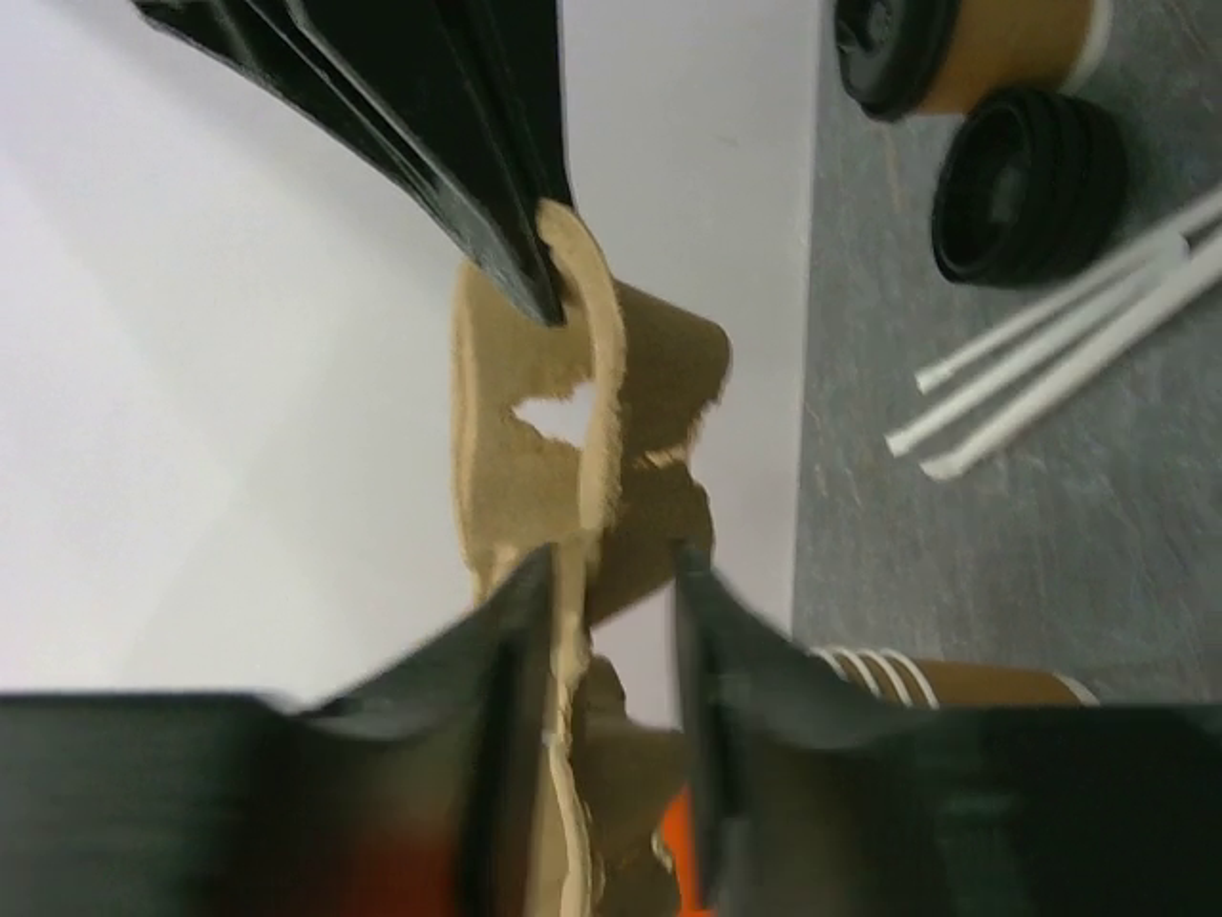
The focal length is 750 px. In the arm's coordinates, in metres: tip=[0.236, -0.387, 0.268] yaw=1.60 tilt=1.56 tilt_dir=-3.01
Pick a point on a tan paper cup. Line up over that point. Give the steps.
Tan paper cup: at (913, 56)
Going straight down, the gripper lands at: (620, 555)
Gap right in the picture ≈ -0.025 m, after correcting for the viewing angle (in raw pixels, the point is right of the landing spot)
Gap up in the picture ≈ 0.272 m
Picture right, in the arm's axes = (cos(yaw), sin(yaw)) = (cos(1.60), sin(1.60)) = (-0.029, 1.000)
Picture up, in the arm's axes = (-sin(yaw), cos(yaw)) = (-1.000, -0.029)
Move = gap right × picture right + gap up × picture up = -0.025 × (-0.029, 1.000) + 0.272 × (-1.000, -0.029) = (-0.271, -0.033) m
Goal = tip + move = (0.236, -0.387) + (-0.271, -0.033) = (-0.035, -0.420) m
Length of the move = √((-0.271)² + (-0.033)²) = 0.273 m
Lined up to begin with (within 0.02 m)? 0.273 ≥ 0.02, so no
